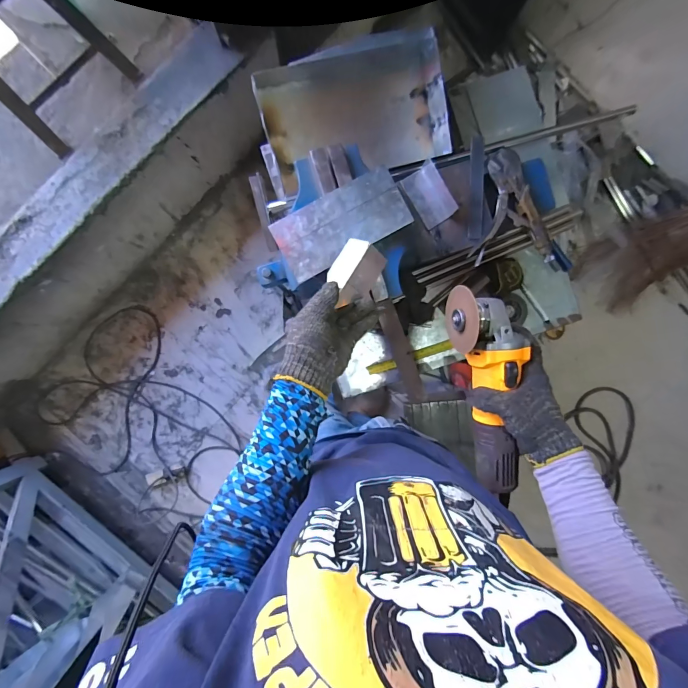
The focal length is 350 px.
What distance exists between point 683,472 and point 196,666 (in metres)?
1.978

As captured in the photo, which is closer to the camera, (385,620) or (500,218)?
(385,620)

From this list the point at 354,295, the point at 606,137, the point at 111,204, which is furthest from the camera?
the point at 606,137

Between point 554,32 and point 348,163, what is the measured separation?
4.146ft

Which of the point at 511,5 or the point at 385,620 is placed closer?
the point at 385,620

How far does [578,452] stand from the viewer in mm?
400

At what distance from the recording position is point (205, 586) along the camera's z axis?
12.09 inches

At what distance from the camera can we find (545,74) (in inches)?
50.91

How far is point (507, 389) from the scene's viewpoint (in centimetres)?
44.2

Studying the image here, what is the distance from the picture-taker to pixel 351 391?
2.664 ft

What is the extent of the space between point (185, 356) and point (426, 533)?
3.943 ft

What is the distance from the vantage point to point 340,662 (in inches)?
7.68

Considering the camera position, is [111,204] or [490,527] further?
[111,204]

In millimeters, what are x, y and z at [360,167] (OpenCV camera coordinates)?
(27, -279, 550)

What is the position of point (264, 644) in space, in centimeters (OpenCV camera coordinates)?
(-5.1, 19.2, 22.2)

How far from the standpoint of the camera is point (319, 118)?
734 millimetres

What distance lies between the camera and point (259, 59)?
955 mm

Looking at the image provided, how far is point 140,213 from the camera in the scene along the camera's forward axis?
3.460 ft

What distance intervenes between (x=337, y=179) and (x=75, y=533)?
1.352 m

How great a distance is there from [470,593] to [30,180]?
140.9cm

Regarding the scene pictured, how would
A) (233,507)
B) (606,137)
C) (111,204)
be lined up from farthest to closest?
(606,137), (111,204), (233,507)

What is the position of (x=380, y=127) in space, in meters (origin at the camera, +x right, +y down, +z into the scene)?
(0.080, -0.477, 0.766)

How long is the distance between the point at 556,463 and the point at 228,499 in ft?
1.224
